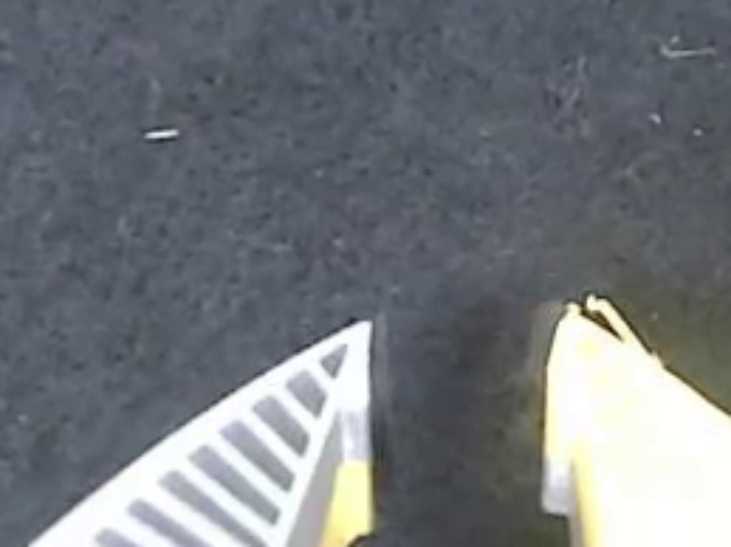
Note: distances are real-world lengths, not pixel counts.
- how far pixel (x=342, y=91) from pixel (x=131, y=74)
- Roughly 2 centimetres.
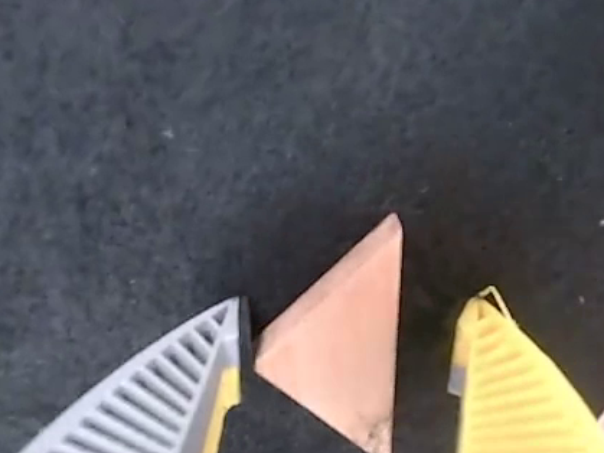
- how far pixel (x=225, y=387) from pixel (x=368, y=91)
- Roughly 5 centimetres.
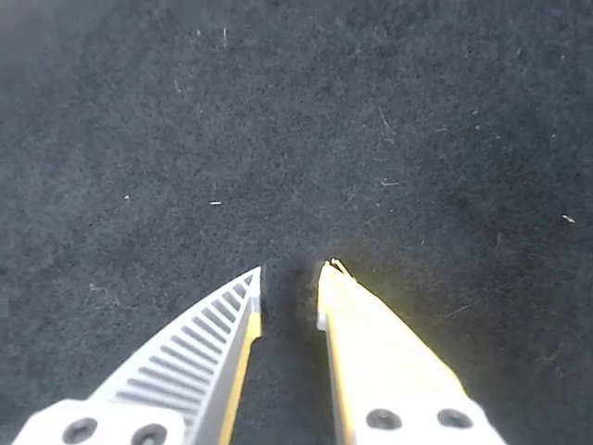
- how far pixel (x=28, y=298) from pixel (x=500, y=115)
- Roughly 16 centimetres.
